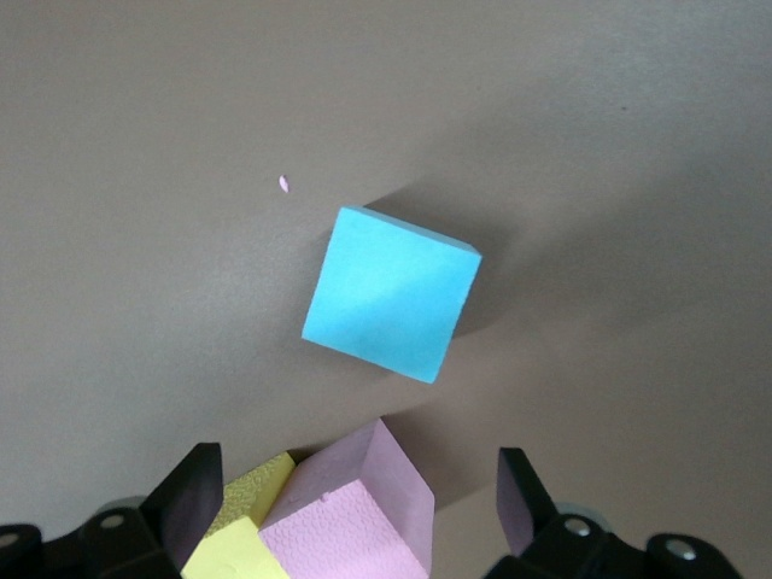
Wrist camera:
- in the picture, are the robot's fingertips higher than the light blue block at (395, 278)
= no
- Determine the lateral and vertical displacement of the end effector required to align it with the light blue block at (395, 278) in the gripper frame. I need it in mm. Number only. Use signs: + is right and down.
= 12, -66
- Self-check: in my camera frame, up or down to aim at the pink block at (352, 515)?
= down
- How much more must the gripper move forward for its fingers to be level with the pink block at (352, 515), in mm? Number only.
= 45
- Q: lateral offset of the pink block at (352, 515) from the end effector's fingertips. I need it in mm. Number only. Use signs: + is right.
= -7
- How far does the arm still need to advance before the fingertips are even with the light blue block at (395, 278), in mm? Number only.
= 35
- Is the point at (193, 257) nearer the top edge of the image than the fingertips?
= yes
